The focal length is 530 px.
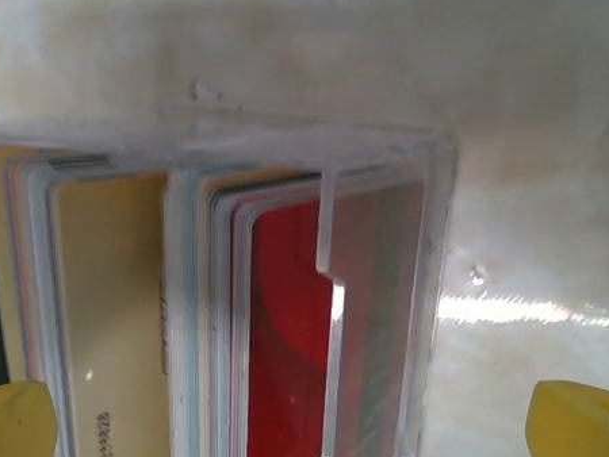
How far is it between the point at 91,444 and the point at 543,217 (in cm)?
12.2

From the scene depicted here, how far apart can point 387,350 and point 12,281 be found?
0.095 metres

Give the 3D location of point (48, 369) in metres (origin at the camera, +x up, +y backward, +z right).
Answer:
(-0.032, -0.120, -0.059)

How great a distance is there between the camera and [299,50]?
14.6 centimetres

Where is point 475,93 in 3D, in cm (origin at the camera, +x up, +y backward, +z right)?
(3.4, -13.2, 4.3)

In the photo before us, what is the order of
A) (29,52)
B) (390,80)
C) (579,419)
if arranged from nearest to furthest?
(579,419) < (390,80) < (29,52)

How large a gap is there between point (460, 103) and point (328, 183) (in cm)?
4.7

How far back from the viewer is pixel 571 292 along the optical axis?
5.39 inches

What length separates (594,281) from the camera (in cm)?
13.4

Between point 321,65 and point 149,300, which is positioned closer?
point 149,300

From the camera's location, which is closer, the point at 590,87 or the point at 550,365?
the point at 590,87

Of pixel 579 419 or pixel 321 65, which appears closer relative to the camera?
pixel 579 419

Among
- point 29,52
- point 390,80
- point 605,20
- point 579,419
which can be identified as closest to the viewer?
point 579,419

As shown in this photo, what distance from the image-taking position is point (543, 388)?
9.1cm

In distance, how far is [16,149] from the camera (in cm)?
11.6

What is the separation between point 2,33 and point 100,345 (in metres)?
0.135

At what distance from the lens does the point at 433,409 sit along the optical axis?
161 millimetres

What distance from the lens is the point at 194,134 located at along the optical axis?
6.51 inches

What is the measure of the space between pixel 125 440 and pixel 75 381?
22mm

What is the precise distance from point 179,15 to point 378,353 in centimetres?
11.4

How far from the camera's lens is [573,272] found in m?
0.135

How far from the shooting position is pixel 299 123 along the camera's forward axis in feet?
0.500

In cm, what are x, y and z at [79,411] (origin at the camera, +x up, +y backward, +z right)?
(-4.2, -12.1, -5.1)
